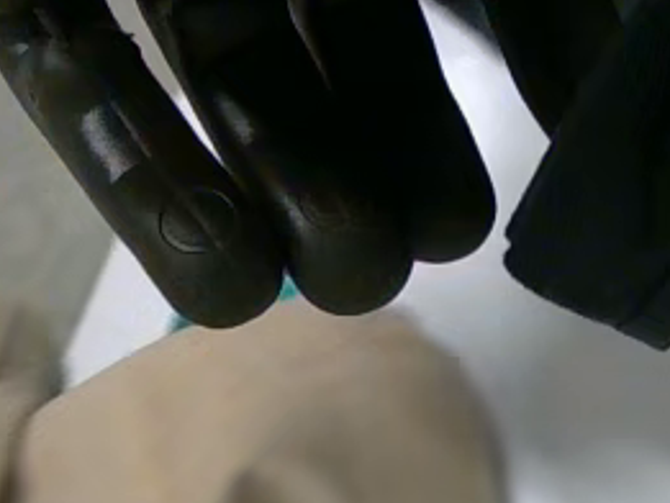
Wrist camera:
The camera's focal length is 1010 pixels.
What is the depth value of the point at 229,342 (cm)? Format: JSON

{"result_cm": 22.1}

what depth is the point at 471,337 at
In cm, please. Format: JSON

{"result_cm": 22.9}

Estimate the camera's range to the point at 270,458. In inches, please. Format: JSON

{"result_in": 7.2}

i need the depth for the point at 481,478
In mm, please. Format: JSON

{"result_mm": 196}

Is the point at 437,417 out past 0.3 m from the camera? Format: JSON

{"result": false}

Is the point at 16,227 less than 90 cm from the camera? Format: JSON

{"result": true}

